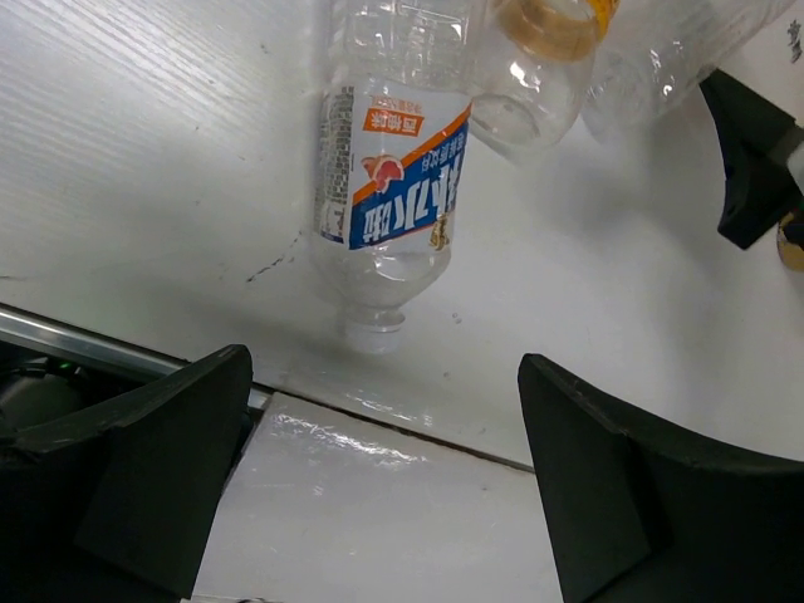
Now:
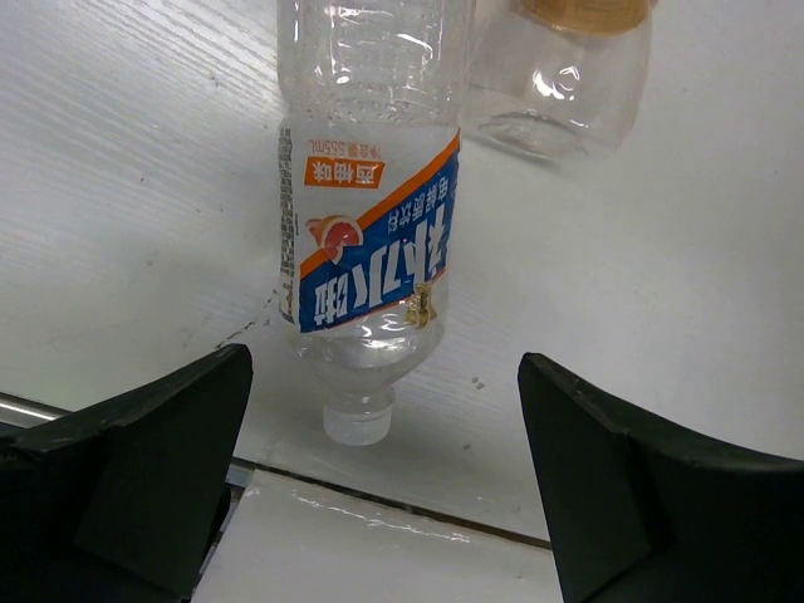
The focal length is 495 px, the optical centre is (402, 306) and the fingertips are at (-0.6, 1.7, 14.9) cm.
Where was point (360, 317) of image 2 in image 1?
[398, 237]
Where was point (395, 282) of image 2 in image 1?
[424, 211]
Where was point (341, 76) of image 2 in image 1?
[396, 48]
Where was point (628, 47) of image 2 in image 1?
[573, 71]
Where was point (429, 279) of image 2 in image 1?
[446, 211]
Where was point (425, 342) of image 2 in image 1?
[439, 263]
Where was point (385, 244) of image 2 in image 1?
[419, 180]
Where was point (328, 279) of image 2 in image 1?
[376, 205]
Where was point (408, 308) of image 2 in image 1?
[432, 232]
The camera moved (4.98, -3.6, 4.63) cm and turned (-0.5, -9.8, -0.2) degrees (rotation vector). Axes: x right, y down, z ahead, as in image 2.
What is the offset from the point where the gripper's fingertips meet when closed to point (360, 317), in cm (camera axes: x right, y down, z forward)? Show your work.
Same point in image 1: (398, 237)
Lens distortion: small
Corrected for the turn = (398, 237) rotated by (0.5, 9.8, 0.2) degrees = (484, 232)
Parallax in x = 484 - 360 = 124 px
Pixels from centre = 484 - 402 = 82 px
Depth = (focal length * move right - pixels from centre * move ahead) / parallax = (495 * 4.98 - 82 * 4.63) / 124 = (2465.1 - 379.66) / 124 = 2085.44 / 124 = 16.8 cm
Right of the camera = (x - centre x) * depth / focal length = (360 - 402) * 16.8 / 495 = -1.4 cm
Down from the camera = (y - centre y) * depth / focal length = (317 - 306) * 16.8 / 495 = 0.4 cm
From the fingertips = (right, down, depth) - fingertips = (-1.4, 0.4, 16.8) - (-0.6, 1.7, 14.9) = (-0.8, -1.3, 1.9) cm
If I closed now, would that point be between the fingertips? no
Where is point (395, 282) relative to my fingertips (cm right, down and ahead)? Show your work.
Same point in image 1: (424, 211)
Lens distortion: small
Corrected for the turn = (424, 211) rotated by (0.5, 9.8, 0.2) degrees = (511, 205)
Parallax in x = 511 - 395 = 116 px
Pixels from centre = 511 - 402 = 109 px
Depth = (focal length * move right - pixels from centre * move ahead) / parallax = (495 * 4.98 - 109 * 4.63) / 116 = (2465.1 - 504.67) / 116 = 1960.43 / 116 = 16.9 cm
Right of the camera = (x - centre x) * depth / focal length = (395 - 402) * 16.9 / 495 = -0.2 cm
Down from the camera = (y - centre y) * depth / focal length = (282 - 306) * 16.9 / 495 = -0.8 cm
From the fingertips = (right, down, depth) - fingertips = (-0.2, -0.8, 16.9) - (-0.6, 1.7, 14.9) = (0.4, -2.5, 2.0) cm
If I closed now, would that point be between the fingertips? no
